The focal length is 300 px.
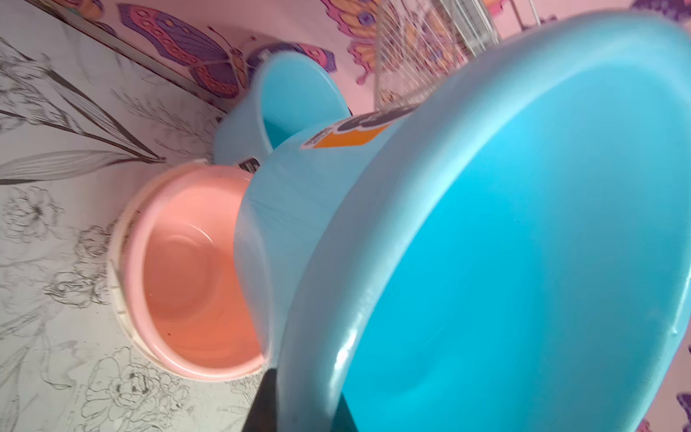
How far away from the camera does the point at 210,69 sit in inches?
18.33

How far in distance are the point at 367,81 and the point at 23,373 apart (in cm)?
59.9

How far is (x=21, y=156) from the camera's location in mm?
307

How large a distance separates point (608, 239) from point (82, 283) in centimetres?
49.1

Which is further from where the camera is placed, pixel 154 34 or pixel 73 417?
pixel 154 34

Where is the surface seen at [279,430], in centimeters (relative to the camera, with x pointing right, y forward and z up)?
(-1.6, 6.8, -4.7)

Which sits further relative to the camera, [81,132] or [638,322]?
[81,132]

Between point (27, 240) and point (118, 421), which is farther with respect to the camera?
point (118, 421)

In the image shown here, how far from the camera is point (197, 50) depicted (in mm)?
429

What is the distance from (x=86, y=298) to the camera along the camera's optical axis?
13.34 inches

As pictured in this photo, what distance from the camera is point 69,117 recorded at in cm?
35.0

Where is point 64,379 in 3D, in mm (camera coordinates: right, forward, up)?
(-337, 311, -185)

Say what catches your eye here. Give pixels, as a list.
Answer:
- light blue plastic bucket (536,280)

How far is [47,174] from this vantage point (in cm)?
32.4

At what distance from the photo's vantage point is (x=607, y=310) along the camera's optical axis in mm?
158

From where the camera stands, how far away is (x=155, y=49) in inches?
16.48

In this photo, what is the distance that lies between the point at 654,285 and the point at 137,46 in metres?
0.579

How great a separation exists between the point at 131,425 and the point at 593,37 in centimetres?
52.9
